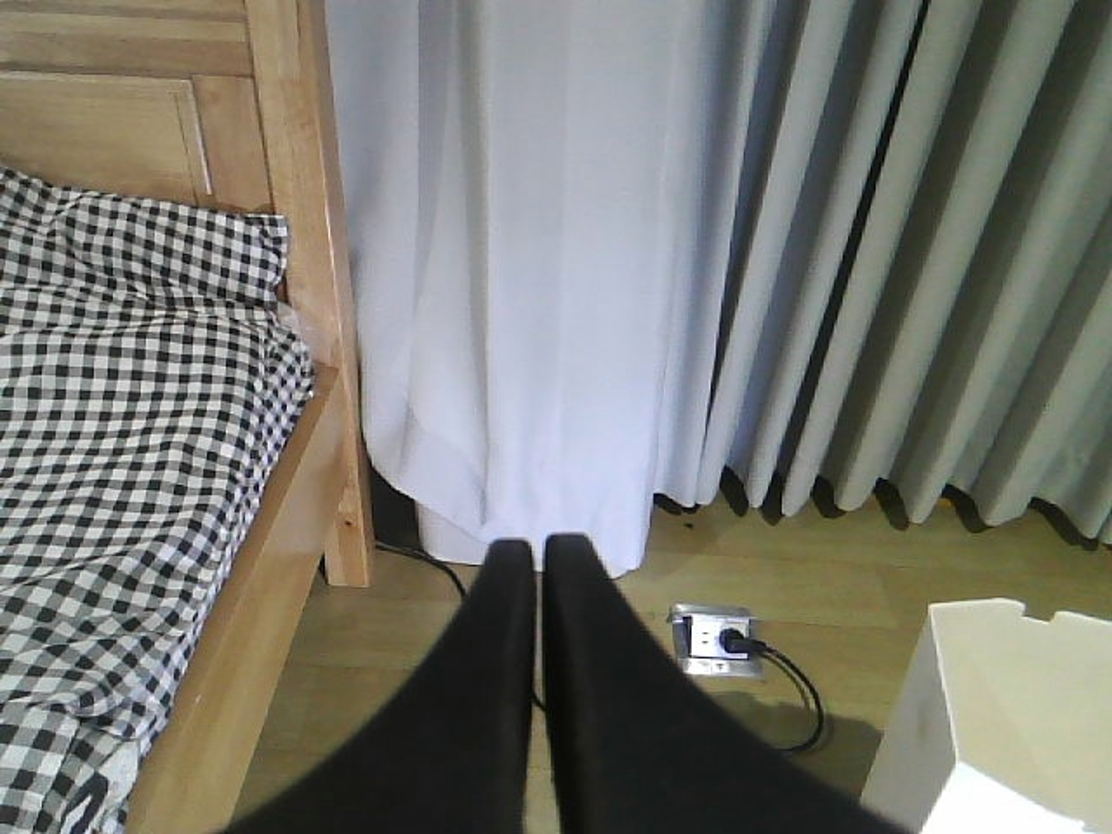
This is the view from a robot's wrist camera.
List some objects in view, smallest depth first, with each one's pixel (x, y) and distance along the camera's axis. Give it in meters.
- white box: [1001, 718], 0.783 m
- black white checkered blanket: [152, 381], 0.807 m
- wooden bed: [205, 103], 0.911 m
- white curtain: [608, 256], 1.077 m
- silver power socket box: [697, 629], 1.259 m
- gray curtain: [970, 344], 1.281 m

